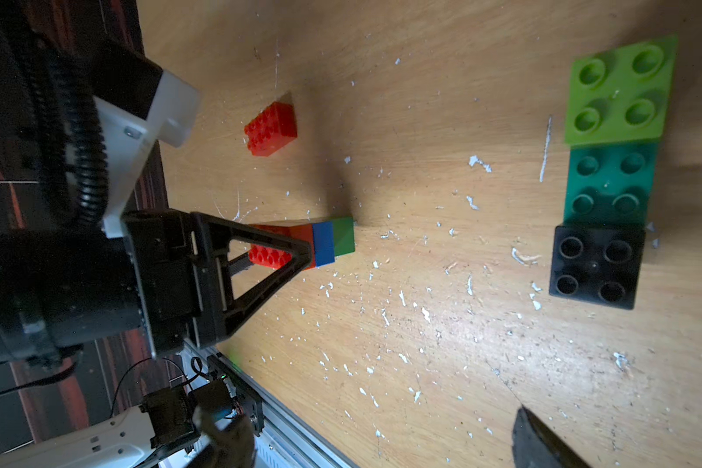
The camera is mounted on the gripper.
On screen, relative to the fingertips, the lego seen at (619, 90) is higher.
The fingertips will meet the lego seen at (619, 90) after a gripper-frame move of 91 mm right, 92 mm up and 64 mm forward.
